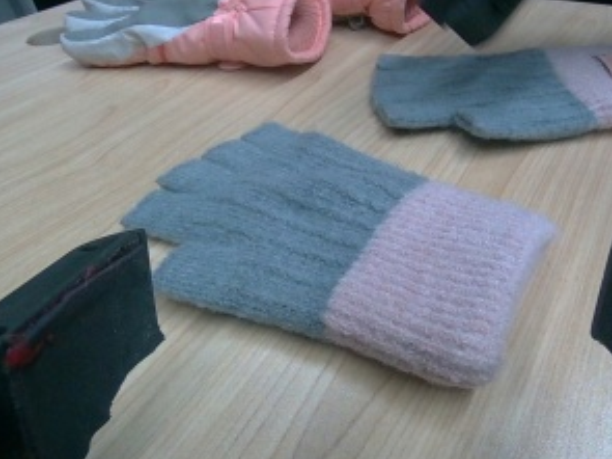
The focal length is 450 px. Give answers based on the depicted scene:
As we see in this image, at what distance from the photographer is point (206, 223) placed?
7.13 inches

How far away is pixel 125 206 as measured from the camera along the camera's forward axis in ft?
0.689

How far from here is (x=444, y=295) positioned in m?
0.132

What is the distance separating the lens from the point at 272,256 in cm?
16.2

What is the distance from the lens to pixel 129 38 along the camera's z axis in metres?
0.317

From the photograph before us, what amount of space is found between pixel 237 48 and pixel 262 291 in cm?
20.3

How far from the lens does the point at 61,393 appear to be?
6.5 cm

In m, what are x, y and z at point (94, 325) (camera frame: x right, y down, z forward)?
(-0.033, 0.015, 0.072)

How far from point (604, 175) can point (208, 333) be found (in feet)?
0.599

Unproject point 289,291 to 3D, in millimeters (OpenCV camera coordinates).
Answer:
(-5, 20, 148)

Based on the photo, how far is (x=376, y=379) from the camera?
134 mm

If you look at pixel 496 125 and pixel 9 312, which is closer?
pixel 9 312

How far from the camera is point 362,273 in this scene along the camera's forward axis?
14.6 centimetres

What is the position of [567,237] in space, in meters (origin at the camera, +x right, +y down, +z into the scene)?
(0.102, 0.003, 0.169)

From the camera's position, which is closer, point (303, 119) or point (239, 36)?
point (303, 119)

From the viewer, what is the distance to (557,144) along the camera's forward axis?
0.711 ft

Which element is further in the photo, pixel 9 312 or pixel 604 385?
pixel 604 385

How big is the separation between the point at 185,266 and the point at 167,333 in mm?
24

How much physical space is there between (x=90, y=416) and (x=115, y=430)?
69 mm

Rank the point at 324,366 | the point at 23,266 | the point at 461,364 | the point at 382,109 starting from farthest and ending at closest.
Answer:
the point at 382,109 > the point at 23,266 > the point at 324,366 > the point at 461,364

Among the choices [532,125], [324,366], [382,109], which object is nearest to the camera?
[324,366]

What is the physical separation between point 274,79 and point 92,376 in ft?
0.851

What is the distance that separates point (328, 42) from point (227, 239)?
0.227 metres
